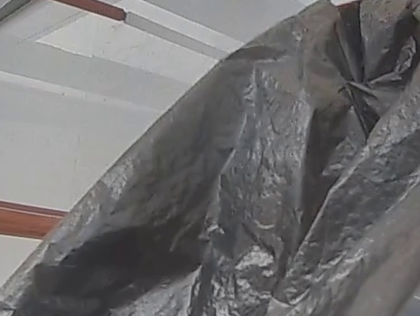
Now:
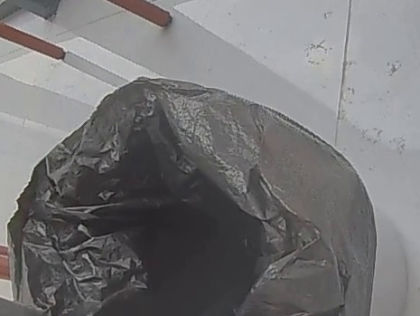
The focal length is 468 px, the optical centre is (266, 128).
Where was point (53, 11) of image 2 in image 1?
out of view
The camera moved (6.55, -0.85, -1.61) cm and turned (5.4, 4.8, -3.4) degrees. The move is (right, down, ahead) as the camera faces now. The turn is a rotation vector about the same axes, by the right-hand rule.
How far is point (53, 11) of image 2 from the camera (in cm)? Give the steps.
Match in image 1: out of view, so can't triangulate
Depth by eye: about 100.3 cm
